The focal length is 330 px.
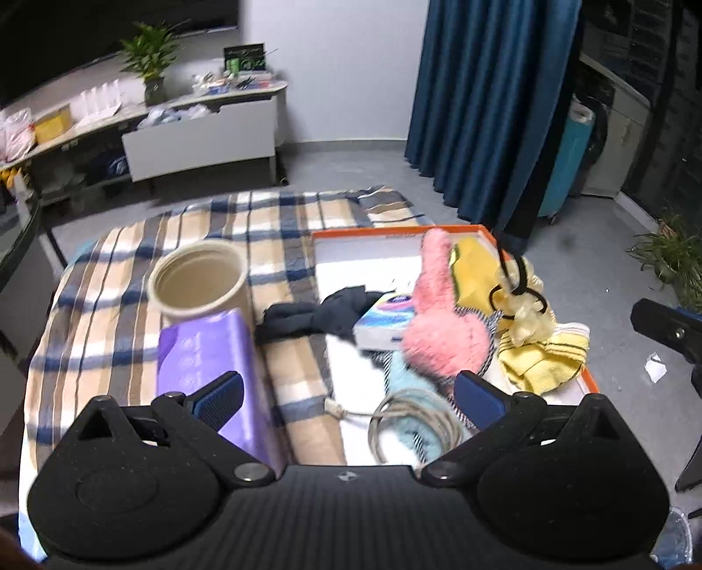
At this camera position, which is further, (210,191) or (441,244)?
(210,191)

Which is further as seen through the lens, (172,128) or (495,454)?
(172,128)

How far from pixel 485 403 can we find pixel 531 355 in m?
0.202

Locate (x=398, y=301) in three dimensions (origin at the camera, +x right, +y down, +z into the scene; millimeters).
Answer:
(45, 2, 304)

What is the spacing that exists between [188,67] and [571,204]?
2.205 meters

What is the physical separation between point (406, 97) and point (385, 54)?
0.936 ft

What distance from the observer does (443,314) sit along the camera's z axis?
23.4 centimetres

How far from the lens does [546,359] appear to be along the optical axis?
25.7 centimetres

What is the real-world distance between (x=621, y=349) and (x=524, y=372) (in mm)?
975

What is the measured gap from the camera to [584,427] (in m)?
0.068

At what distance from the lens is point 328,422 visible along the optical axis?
0.254 metres

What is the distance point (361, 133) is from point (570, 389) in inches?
68.04

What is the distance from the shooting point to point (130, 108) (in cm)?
102.5

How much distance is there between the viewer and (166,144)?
3.149 feet

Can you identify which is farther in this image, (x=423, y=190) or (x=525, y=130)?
(x=423, y=190)

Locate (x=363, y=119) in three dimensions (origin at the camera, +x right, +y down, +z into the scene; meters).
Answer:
(0.072, -0.974, 1.587)

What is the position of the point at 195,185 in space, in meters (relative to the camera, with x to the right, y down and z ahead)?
(-0.727, -0.534, 1.348)

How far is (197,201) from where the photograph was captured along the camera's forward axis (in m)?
1.238

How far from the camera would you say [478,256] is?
0.345 meters

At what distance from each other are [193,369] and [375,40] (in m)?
1.718

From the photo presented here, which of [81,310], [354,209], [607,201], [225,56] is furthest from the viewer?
[607,201]

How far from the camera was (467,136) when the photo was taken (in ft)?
3.623

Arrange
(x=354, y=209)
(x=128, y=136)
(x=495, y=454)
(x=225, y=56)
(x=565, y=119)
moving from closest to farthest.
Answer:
(x=495, y=454) < (x=354, y=209) < (x=565, y=119) < (x=128, y=136) < (x=225, y=56)
